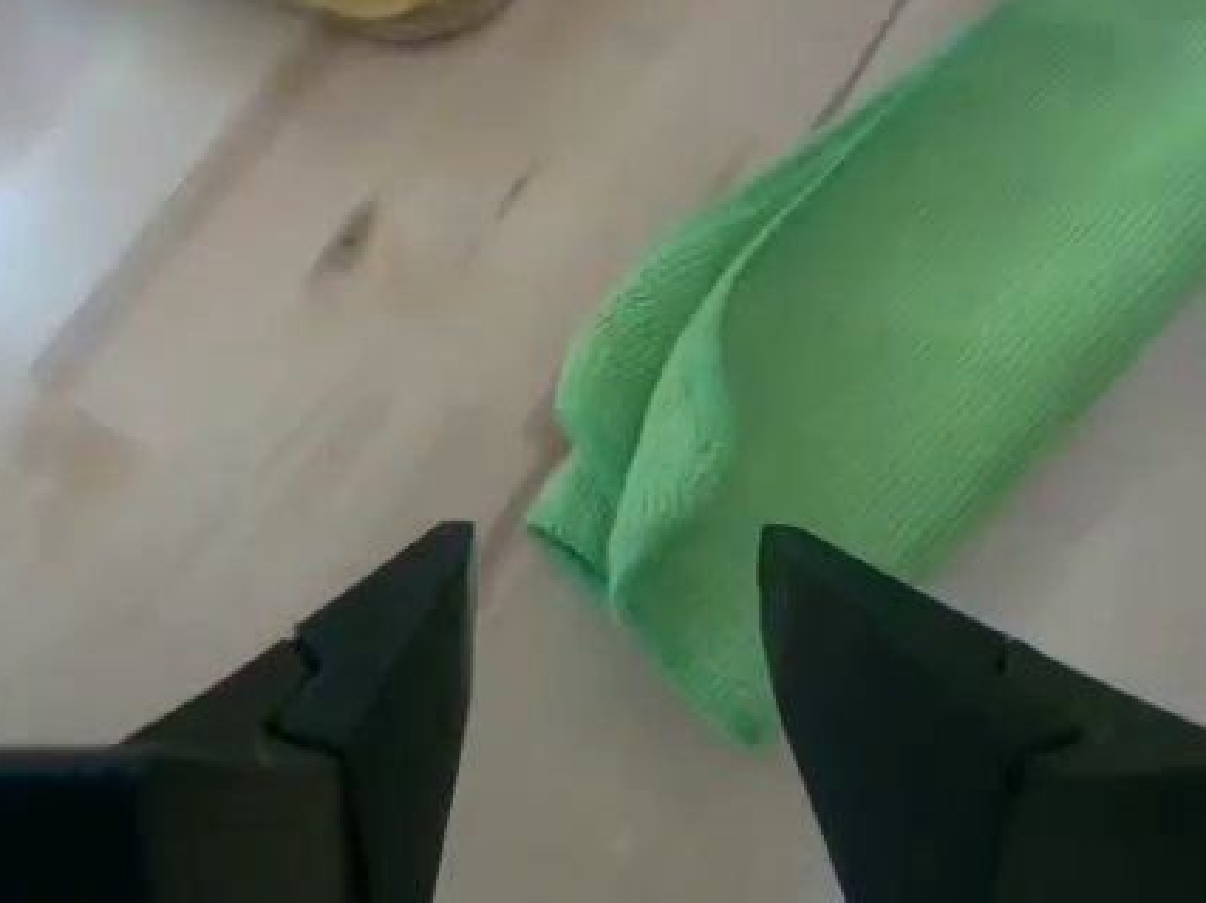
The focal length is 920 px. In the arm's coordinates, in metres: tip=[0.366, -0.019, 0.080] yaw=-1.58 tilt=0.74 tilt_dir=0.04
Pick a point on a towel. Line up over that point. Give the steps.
Towel: pixel (870, 332)
Spot straight below the gripper: (604, 646)
Error right in the picture ≈ 0.054 m
Error up in the picture ≈ 0.059 m
Picture right, in the arm's axes = (cos(yaw), sin(yaw)) = (cos(-1.58), sin(-1.58)) = (-0.009, -1.000)
Picture up, in the arm's axes = (-sin(yaw), cos(yaw)) = (1.000, -0.009)
Move = error right · picture right + error up · picture up = 0.054 · (-0.009, -1.000) + 0.059 · (1.000, -0.009) = (0.059, -0.055) m
Goal = tip + move = (0.366, -0.019) + (0.059, -0.055) = (0.425, -0.074) m
Distance to move = √(0.059² + (-0.055)²) = 0.081 m
Already lined up (within 0.02 m)? 0.081 ≥ 0.02, so no
